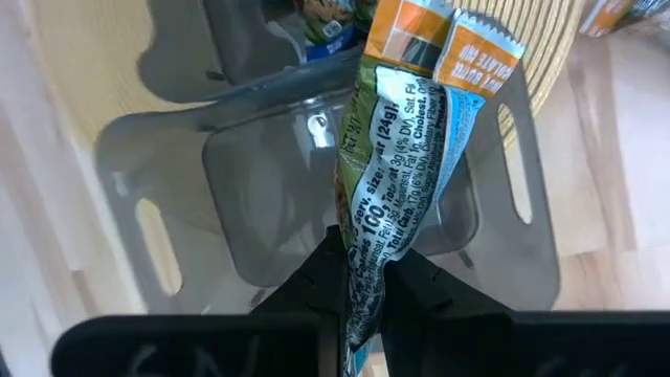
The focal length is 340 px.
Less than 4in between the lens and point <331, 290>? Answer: yes
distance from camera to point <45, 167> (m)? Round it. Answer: 0.26m
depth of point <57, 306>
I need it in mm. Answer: 283mm
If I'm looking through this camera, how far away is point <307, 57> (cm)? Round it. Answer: 21cm
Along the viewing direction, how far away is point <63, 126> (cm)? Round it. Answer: 26cm
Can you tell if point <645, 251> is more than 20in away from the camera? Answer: no
